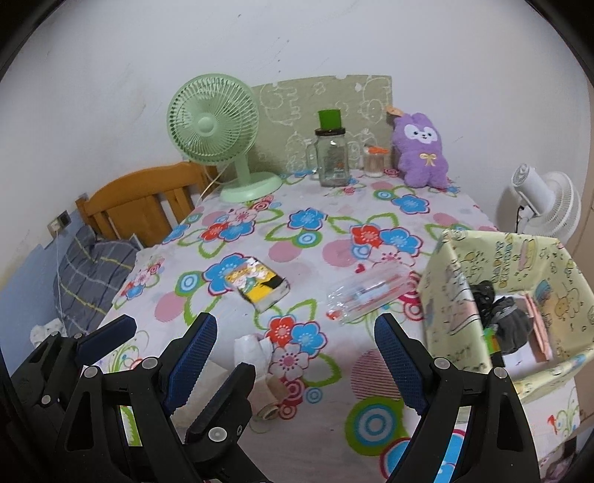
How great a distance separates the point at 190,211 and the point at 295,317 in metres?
0.683

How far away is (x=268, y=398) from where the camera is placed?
165mm

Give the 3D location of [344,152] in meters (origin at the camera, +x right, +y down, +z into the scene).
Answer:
(0.114, -0.233, 0.481)

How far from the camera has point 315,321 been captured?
24.8 centimetres

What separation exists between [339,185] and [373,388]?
454 mm

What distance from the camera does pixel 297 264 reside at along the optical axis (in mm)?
328

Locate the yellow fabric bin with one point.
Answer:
[446, 297]

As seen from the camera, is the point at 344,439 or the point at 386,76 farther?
the point at 386,76

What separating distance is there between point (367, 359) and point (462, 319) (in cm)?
10.9

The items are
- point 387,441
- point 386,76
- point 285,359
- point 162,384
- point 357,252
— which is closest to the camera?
point 162,384

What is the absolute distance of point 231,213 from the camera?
50.2cm

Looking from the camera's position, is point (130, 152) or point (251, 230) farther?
point (130, 152)

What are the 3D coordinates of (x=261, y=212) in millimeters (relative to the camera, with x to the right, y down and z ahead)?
(-72, -89, 481)

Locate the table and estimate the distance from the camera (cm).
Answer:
(438, 208), 39.4 cm

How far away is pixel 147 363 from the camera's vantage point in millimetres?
67

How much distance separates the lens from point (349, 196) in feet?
1.567

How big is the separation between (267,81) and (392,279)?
598 mm

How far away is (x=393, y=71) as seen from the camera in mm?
423

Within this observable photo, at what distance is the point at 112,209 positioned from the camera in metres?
0.819
